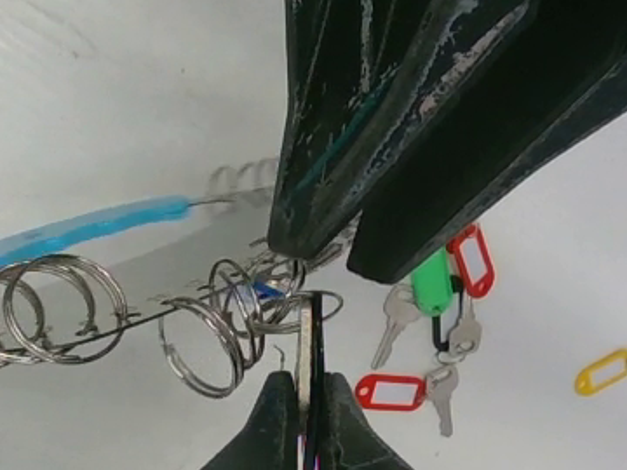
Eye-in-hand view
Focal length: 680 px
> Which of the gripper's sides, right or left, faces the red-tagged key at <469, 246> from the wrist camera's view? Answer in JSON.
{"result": "right"}
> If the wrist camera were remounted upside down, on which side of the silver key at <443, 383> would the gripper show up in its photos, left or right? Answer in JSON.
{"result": "right"}
